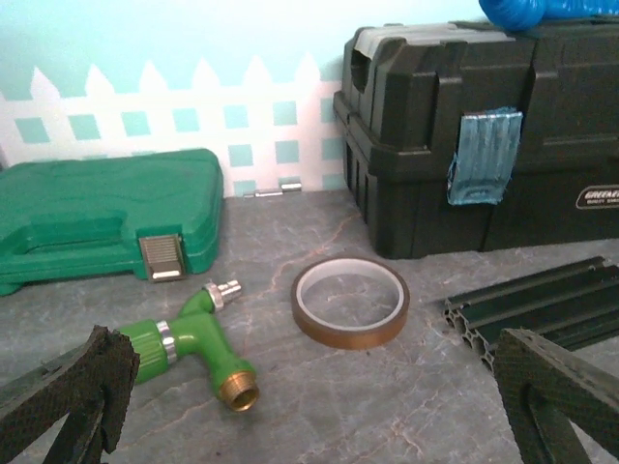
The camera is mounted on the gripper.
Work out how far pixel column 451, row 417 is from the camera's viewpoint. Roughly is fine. The depth is 23 cm.
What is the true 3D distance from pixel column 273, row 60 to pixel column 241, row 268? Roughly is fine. They're about 25 cm apart.
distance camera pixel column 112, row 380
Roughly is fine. 9 cm or so.
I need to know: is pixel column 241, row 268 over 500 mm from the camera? Nope.
